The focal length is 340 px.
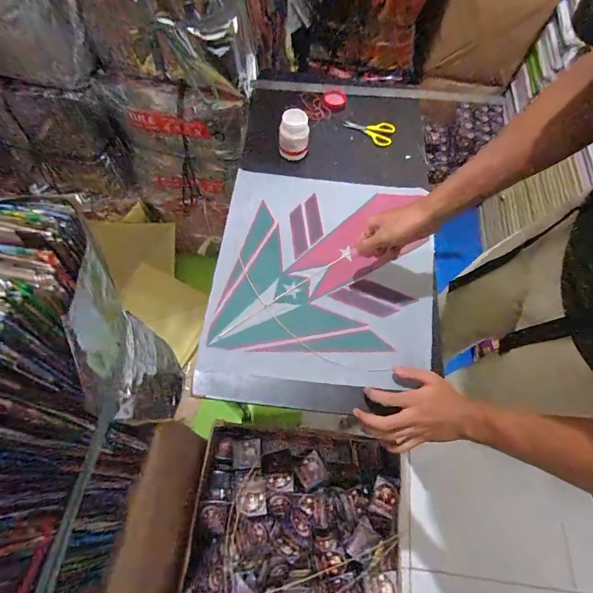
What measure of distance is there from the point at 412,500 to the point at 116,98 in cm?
149.1

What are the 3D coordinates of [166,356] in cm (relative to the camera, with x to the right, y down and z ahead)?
(-20.3, 9.4, 53.6)

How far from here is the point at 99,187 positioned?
42.83 inches

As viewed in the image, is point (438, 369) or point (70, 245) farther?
point (438, 369)

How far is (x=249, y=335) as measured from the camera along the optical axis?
1.831 ft

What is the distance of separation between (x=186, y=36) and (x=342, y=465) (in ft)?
3.165

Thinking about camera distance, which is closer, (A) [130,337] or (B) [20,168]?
(A) [130,337]

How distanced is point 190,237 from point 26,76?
594mm

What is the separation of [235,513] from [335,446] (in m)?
0.254

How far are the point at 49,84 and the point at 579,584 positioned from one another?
200.1cm

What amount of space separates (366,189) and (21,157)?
99.6 cm

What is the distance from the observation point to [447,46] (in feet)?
4.460

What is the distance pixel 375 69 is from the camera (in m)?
1.377

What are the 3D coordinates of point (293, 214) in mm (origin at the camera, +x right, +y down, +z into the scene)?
(-6, -157, 659)

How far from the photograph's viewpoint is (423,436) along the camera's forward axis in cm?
51.0

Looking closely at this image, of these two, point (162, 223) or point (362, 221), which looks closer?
point (362, 221)

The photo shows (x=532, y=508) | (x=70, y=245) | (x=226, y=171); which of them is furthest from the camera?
(x=532, y=508)

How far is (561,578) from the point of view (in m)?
1.042

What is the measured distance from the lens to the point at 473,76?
4.716ft

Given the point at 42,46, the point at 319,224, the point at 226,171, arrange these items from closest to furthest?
the point at 319,224 → the point at 42,46 → the point at 226,171

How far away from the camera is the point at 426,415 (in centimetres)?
48.4

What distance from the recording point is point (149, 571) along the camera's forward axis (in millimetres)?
635

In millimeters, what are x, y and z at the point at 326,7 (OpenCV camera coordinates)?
(103, -988, 1176)
